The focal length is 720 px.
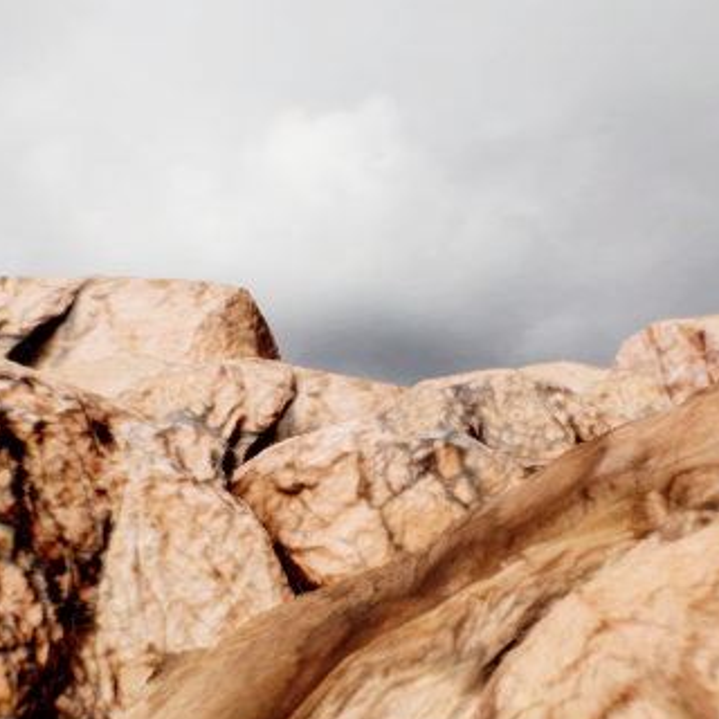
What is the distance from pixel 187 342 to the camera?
68.6 m

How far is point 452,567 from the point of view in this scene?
331 inches

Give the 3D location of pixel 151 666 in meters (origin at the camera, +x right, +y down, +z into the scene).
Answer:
(-8.47, 12.65, 28.62)

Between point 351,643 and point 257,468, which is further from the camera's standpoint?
point 257,468

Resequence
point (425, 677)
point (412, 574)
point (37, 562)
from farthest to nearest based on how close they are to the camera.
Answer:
point (37, 562)
point (412, 574)
point (425, 677)

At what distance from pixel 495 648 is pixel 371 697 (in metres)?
1.31

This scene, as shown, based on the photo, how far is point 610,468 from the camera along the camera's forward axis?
26.6ft

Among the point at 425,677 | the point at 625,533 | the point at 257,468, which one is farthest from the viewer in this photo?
the point at 257,468

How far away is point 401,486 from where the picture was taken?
36361mm

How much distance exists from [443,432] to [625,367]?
78.4 feet

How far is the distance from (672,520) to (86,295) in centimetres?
7344

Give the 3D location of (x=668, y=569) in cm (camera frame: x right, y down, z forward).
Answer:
(193, 133, 432)

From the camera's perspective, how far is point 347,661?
7410mm

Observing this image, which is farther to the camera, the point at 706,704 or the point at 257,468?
the point at 257,468

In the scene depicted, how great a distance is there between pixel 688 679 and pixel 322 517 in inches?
1329

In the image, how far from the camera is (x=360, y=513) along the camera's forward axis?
35.7 m

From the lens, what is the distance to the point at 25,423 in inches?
1172

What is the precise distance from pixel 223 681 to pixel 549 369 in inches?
2182

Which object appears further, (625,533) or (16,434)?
(16,434)

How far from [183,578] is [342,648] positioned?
2598cm

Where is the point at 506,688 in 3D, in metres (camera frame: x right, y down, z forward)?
(0.89, 2.01, 4.16)

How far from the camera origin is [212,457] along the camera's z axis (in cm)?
3797

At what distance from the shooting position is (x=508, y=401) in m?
41.0
